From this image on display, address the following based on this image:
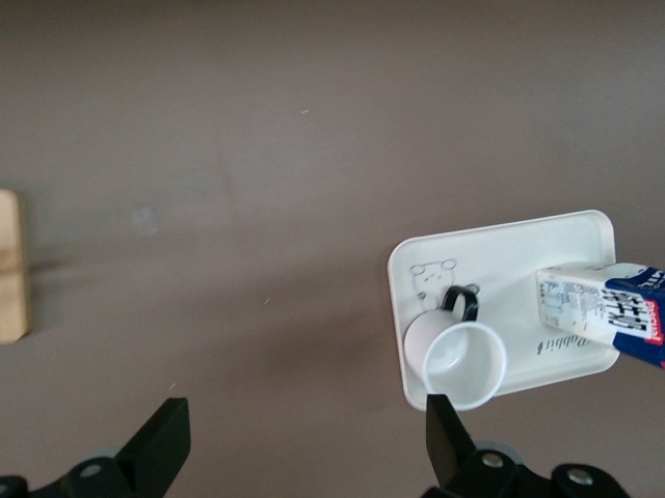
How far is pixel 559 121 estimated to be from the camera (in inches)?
19.98

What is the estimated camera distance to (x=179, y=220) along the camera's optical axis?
1.475 feet

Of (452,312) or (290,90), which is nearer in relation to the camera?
(290,90)

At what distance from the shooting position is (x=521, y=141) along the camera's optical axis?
50.2cm

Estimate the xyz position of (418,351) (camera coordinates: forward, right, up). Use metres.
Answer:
(0.466, 0.096, -0.113)

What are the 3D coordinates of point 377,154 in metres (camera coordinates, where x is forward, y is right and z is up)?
(0.476, 0.050, 0.118)

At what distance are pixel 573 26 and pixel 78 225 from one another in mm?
633

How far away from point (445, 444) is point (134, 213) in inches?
16.61

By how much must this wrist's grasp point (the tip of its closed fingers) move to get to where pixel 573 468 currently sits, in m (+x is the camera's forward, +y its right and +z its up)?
(-0.065, 0.069, 0.009)

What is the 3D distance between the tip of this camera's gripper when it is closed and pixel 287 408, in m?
0.349

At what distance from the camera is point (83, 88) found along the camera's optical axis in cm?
42.4

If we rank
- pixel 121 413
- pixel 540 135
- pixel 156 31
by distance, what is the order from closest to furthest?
pixel 156 31 → pixel 121 413 → pixel 540 135

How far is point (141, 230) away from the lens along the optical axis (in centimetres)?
44.5

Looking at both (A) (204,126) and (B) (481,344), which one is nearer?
(A) (204,126)

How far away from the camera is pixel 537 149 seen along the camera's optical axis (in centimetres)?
50.6

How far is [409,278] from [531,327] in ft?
0.598

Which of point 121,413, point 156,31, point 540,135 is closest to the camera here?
point 156,31

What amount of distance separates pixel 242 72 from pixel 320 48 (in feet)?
0.304

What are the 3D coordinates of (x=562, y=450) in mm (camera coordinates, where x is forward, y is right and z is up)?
(550, 313, -273)

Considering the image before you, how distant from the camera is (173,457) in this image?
0.136 meters

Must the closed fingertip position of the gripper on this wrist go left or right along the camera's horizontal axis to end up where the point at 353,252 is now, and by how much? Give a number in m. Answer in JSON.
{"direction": "right", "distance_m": 0.032}

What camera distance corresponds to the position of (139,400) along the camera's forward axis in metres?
0.460

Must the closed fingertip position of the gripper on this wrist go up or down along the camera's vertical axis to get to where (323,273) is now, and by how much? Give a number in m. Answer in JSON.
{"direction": "up", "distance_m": 0.039}

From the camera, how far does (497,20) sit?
0.483 metres

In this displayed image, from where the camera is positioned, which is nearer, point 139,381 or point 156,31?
point 156,31

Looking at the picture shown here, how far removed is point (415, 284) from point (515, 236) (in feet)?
0.478

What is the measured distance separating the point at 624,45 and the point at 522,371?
17.40 inches
